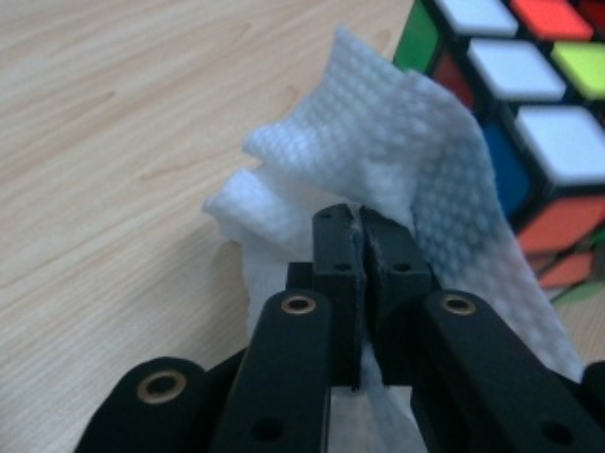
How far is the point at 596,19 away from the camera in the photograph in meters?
0.09

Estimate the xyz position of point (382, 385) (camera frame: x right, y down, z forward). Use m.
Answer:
(0.015, 0.030, 0.077)

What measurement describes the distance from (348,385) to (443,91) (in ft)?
0.19

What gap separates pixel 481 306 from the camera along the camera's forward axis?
67mm

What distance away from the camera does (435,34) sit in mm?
81

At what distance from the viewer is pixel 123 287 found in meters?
0.16

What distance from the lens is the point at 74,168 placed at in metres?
0.19

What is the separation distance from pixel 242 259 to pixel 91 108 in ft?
0.39

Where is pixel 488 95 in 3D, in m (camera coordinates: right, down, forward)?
(0.031, -0.022, 0.067)

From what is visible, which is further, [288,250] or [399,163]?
[288,250]

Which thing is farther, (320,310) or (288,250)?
(288,250)

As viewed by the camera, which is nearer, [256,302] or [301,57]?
[256,302]

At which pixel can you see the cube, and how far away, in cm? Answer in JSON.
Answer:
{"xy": [568, 121], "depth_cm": 6.5}

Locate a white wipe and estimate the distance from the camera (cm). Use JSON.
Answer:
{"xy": [369, 178], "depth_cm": 8.9}

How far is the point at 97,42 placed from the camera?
0.24 meters

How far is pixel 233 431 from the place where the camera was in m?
0.05

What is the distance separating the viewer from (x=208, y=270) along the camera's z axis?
164 millimetres

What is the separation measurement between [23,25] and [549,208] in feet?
0.95

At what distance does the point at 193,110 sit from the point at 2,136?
8.7cm
